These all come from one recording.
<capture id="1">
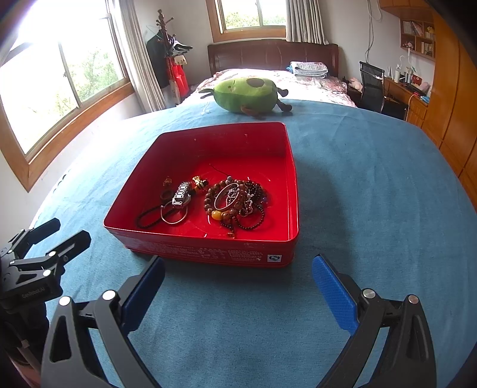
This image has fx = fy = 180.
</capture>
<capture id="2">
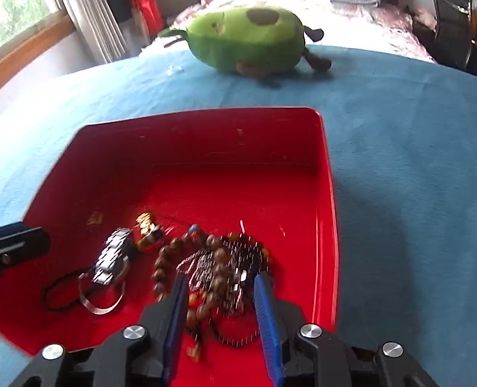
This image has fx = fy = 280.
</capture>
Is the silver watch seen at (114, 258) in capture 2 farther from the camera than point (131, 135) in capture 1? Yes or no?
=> no
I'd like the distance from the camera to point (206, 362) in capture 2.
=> 164 millimeters
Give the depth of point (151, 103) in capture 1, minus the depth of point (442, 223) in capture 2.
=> 1403 millimeters
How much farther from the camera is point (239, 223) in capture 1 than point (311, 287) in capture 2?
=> 61 millimeters
